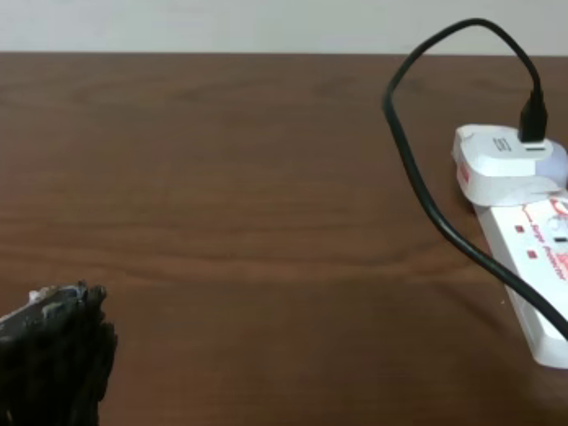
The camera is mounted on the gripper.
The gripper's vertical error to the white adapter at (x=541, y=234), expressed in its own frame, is 11.2 cm down.
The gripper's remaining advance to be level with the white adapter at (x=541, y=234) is 19.4 cm.
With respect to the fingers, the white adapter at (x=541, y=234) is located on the right.
